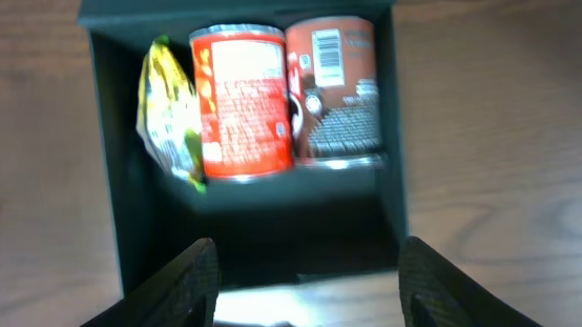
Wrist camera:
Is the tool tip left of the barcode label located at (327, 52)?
Yes
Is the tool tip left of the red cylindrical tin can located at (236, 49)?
No
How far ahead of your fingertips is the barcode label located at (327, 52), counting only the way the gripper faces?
6.5 in
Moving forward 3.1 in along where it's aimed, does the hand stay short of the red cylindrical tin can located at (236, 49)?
Yes
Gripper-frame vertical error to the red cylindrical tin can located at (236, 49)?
1.2 in up
